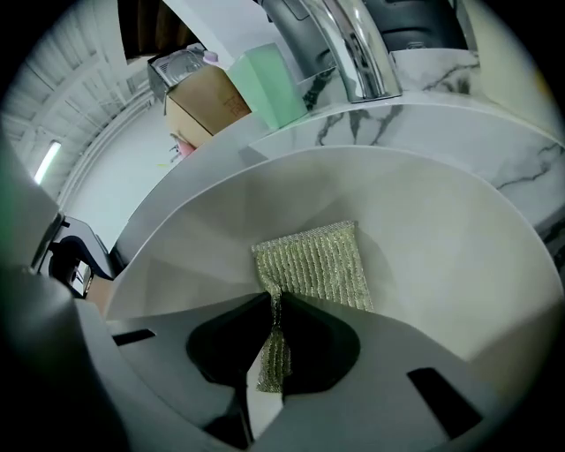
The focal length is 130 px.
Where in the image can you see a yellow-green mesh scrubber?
(320,265)

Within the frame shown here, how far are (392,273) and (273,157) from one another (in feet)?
0.589

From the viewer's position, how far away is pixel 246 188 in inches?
4.16

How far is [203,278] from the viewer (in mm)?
110

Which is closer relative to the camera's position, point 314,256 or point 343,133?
point 343,133

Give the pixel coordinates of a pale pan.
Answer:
(440, 247)

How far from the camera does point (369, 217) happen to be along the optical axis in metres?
0.092

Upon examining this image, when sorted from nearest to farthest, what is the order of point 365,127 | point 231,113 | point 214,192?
point 365,127 < point 214,192 < point 231,113

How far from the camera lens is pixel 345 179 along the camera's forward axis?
92 mm

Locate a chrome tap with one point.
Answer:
(361, 45)

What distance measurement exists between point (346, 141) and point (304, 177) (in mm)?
46

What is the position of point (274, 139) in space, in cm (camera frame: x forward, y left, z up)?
(13.8, 0.8, 10.1)

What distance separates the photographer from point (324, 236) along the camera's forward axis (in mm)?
120

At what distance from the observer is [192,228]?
4.11 inches

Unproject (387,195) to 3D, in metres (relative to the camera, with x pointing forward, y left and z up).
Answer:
(0.077, -0.074, 0.022)

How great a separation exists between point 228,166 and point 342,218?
0.631 feet

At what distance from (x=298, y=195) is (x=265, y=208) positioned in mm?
31

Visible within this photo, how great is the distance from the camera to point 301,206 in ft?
0.374

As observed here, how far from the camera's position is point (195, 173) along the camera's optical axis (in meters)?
0.174

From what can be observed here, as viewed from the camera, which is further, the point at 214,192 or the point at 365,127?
the point at 214,192
